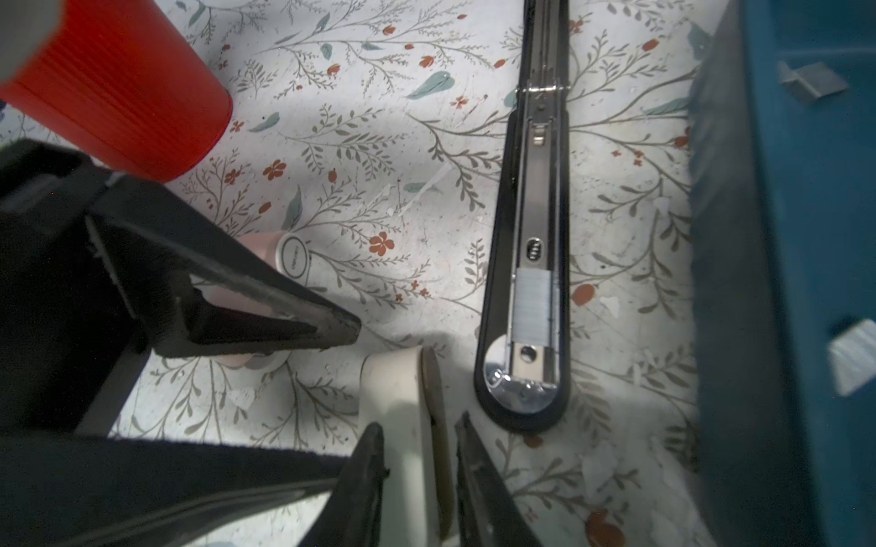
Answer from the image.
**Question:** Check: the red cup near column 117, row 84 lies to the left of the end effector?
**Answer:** yes

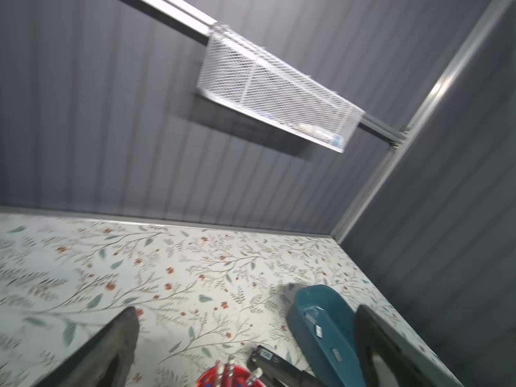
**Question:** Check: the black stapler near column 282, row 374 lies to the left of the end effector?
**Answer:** no

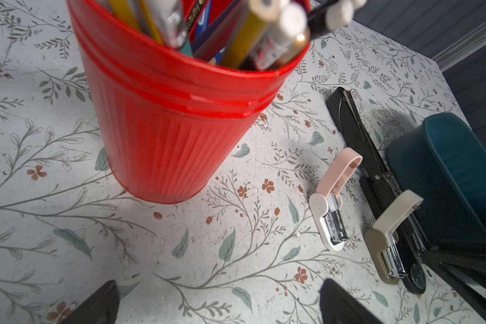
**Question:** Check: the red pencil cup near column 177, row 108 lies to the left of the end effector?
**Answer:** yes

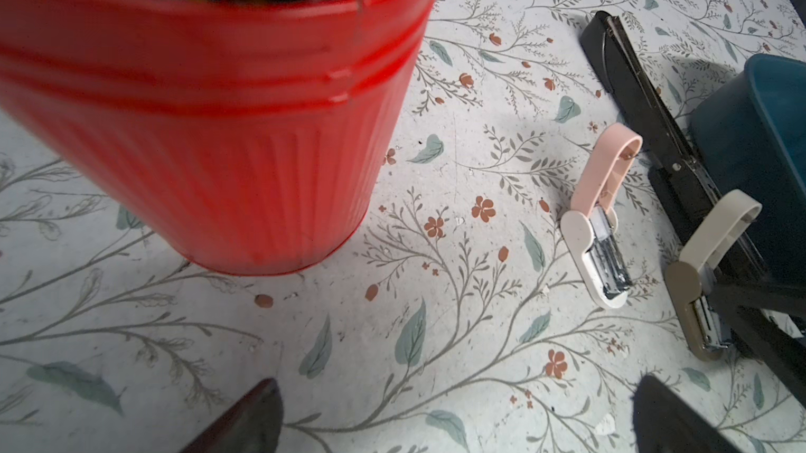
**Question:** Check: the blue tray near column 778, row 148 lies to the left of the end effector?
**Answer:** no

